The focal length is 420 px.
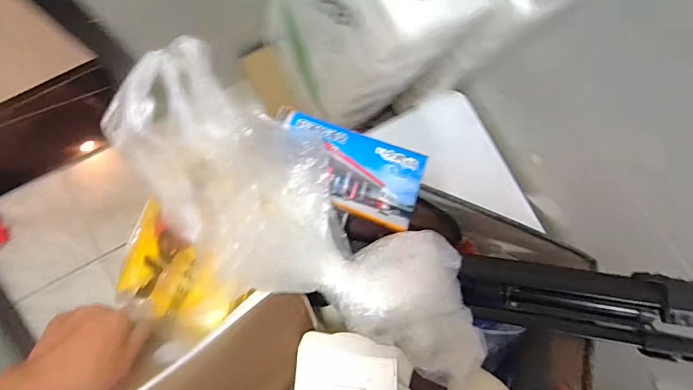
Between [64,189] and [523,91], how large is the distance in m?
1.322

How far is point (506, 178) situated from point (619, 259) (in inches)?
10.65

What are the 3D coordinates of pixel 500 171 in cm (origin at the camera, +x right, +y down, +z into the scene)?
(36.3, -6.1, 107.5)

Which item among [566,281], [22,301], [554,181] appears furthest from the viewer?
[22,301]

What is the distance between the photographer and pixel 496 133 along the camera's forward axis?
111.0 centimetres

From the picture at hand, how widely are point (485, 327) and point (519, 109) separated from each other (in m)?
0.659

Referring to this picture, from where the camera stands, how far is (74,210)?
4.047 ft

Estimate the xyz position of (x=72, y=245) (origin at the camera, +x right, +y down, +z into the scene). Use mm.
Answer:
(-844, 154, 1223)

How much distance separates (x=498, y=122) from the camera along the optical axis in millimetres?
1087

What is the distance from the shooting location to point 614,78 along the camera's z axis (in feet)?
2.694

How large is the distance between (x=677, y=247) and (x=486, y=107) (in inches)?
18.51

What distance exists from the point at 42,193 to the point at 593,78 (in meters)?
1.475

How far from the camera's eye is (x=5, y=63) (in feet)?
3.861

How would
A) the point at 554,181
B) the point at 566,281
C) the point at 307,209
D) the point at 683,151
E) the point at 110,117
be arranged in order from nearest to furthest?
the point at 110,117
the point at 307,209
the point at 566,281
the point at 683,151
the point at 554,181

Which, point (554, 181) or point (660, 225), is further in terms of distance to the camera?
point (554, 181)

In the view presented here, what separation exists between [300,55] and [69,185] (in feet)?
2.907

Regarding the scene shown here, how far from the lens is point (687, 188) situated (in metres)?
0.740

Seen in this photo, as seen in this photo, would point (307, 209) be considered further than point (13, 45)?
No

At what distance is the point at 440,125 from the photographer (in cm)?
110.8

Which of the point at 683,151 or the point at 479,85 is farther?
the point at 479,85

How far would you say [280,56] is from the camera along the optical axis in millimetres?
1061

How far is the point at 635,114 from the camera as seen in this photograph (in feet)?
2.611

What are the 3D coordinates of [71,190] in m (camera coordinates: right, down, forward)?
(-0.865, -0.013, 1.236)
